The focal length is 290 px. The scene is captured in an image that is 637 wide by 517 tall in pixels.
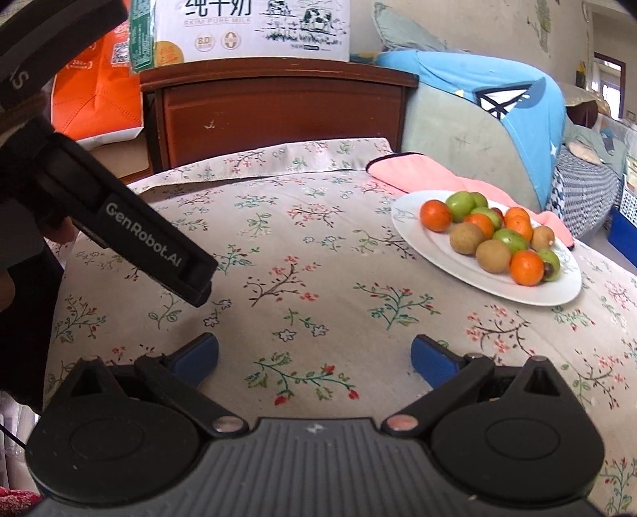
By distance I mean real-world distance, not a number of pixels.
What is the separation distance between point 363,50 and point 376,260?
825 mm

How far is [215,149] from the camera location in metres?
0.393

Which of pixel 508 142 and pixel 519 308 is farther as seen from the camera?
pixel 508 142

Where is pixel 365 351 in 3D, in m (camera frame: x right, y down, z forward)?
(0.028, 0.045, 0.154)

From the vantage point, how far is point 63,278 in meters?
0.190

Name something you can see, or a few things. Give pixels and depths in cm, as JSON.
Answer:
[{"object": "cushioned sofa", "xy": [477, 131], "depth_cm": 40.9}, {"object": "white oval plate", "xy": [449, 266], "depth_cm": 19.8}, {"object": "wooden cabinet", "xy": [278, 107], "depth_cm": 40.2}, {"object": "pink cloth", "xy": [429, 175], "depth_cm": 36.1}]

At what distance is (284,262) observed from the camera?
0.224 m

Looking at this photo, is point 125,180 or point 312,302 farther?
point 125,180

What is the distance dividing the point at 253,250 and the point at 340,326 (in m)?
0.106

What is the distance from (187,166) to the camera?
0.358m

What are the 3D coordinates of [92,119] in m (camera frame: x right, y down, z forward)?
(-0.350, -0.235, 0.327)

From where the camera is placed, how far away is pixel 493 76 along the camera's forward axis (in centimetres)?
33.7

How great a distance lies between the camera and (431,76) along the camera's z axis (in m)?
0.445

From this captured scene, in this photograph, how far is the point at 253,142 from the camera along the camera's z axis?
414mm

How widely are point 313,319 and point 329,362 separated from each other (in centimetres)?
3.3

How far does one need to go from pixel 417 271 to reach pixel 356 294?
0.183ft

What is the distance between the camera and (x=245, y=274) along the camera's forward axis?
21.0cm

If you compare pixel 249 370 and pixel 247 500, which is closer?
pixel 247 500
